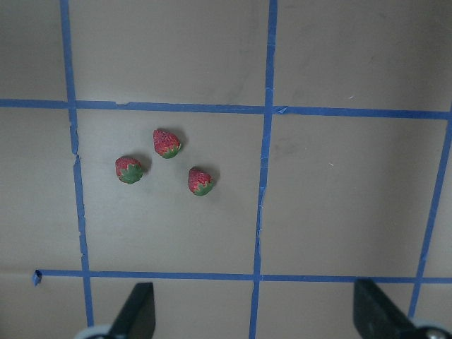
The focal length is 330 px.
Please find the distance between the strawberry at (167, 144) and the gripper's fingertips. (Unit: inches) Round it. -> The gap is 10 in.
